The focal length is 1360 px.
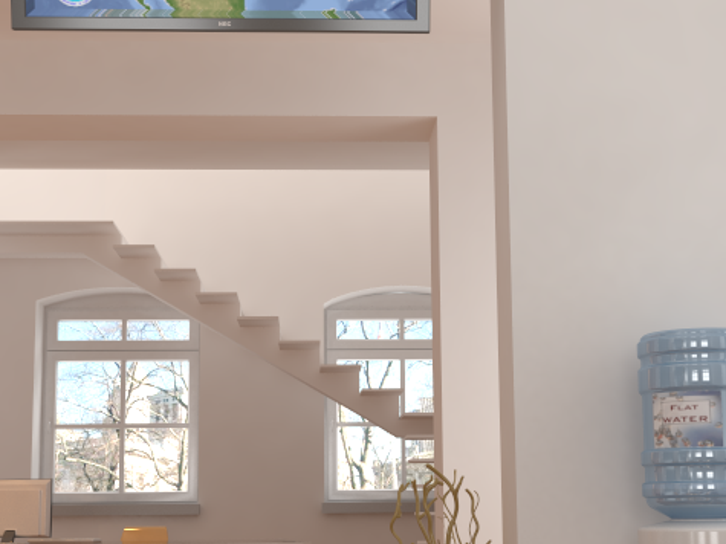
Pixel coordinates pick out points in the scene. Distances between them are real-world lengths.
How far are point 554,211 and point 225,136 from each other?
331 centimetres

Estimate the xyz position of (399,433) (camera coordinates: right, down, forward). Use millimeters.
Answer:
(274, 1206, 10105)

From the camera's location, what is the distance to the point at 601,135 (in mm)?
4595

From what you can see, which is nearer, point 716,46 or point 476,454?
point 716,46

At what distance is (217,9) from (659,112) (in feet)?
5.02

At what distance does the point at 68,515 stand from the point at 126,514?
0.47 meters

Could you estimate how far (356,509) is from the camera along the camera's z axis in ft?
34.7

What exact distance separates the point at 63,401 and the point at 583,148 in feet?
29.9

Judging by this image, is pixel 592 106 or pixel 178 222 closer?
pixel 592 106

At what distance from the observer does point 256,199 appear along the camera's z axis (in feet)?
36.3

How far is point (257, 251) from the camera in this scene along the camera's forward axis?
1098 centimetres

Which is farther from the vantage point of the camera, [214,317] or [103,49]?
[214,317]

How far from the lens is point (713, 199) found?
4570mm

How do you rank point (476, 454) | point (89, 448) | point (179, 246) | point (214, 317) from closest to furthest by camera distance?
point (476, 454), point (214, 317), point (179, 246), point (89, 448)

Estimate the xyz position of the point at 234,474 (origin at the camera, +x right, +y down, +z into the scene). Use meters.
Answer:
(-1.01, 1.60, 10.67)

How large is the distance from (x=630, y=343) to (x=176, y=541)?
17.3ft

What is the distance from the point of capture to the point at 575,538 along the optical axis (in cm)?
436

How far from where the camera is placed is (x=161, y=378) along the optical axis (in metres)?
12.9

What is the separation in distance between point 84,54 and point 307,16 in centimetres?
287

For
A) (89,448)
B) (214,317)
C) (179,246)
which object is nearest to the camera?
(214,317)

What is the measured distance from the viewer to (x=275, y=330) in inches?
402

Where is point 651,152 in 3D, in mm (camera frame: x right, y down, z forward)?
(978, -406, 4590)

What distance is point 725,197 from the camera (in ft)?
15.0
